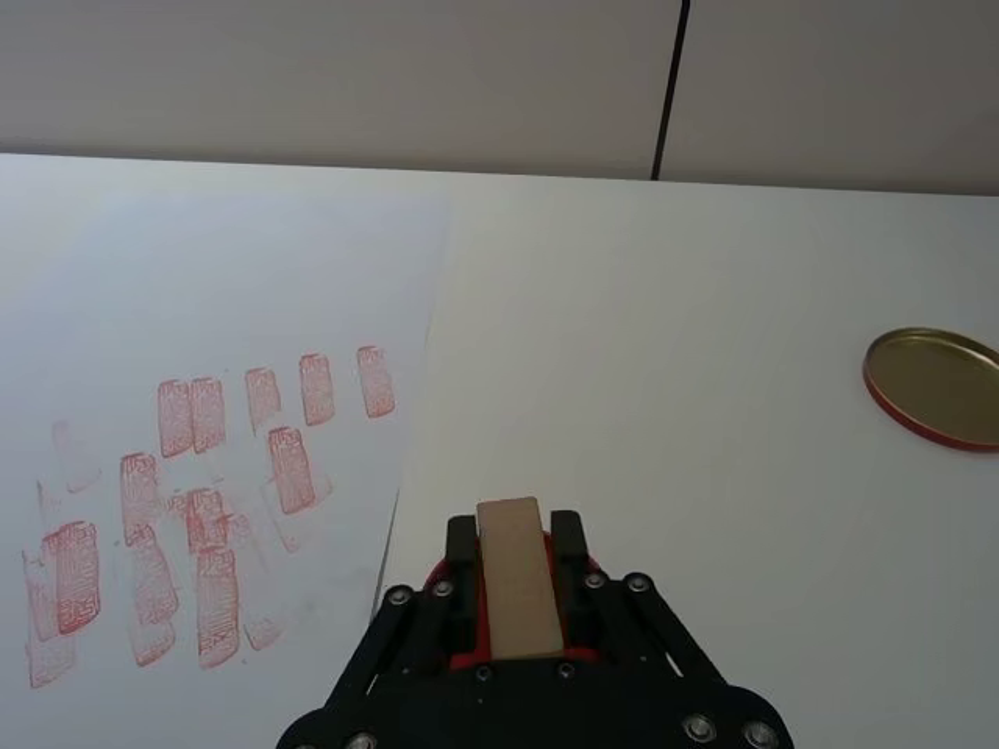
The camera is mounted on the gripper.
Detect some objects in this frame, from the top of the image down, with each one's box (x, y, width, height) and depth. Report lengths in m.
white paper sheet: [0, 197, 448, 552], 0.260 m
round gold lid: [863, 328, 136, 123], 0.266 m

